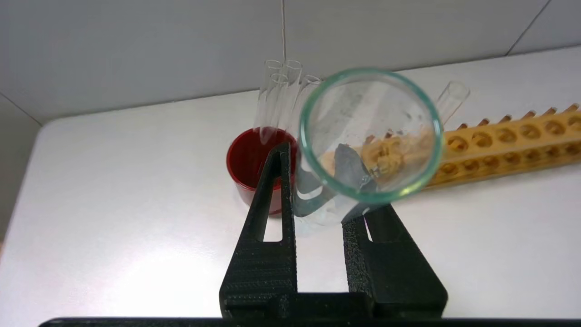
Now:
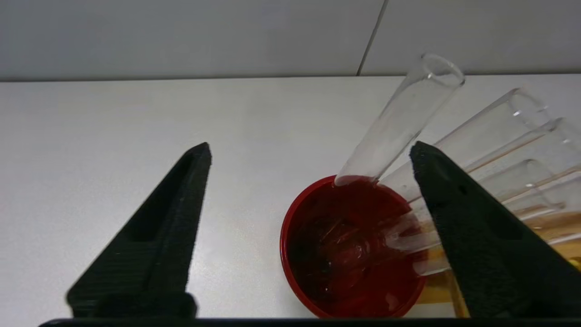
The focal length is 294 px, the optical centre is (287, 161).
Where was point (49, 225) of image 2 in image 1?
[97, 196]
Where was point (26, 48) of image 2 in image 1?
[77, 93]
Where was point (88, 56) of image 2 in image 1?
[114, 94]
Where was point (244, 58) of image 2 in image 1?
[210, 83]
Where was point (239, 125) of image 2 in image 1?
[212, 124]
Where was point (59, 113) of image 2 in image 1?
[96, 131]
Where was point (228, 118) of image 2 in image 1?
[204, 121]
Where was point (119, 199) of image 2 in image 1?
[139, 176]
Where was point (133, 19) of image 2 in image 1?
[141, 67]
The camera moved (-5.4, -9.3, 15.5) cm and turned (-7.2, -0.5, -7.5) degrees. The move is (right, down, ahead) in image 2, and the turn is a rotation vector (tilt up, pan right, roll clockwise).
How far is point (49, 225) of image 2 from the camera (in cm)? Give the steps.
In image 1: (97, 196)
Lens distortion: small
With the camera's turn undone = (97, 196) rotated by (7.2, 0.5, 7.5) degrees = (100, 134)
Parallax in y = 134 - 225 = -91 px
Pixels from centre = 134 - 161 = -27 px
Depth = (focal length · move down - pixels from centre · move ahead) / parallax = (294 · (-9.3) - (-27) · 15.5) / (-91) = (-2734.2 - (-418.5)) / (-91) = -2315.7 / (-91) = 25.4 cm
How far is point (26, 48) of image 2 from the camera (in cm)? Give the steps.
In image 1: (77, 93)
Lens distortion: small
With the camera's turn undone = (77, 93) rotated by (7.2, 0.5, 7.5) degrees = (85, 25)
Parallax in x = 85 - 26 = 59 px
Pixels from centre = 85 - 287 = -202 px
Depth = (focal length · move right - pixels from centre · move ahead) / parallax = (294 · (-5.4) - (-202) · 15.5) / 59 = (-1587.6 - (-3131)) / 59 = 1543.4 / 59 = 26.2 cm
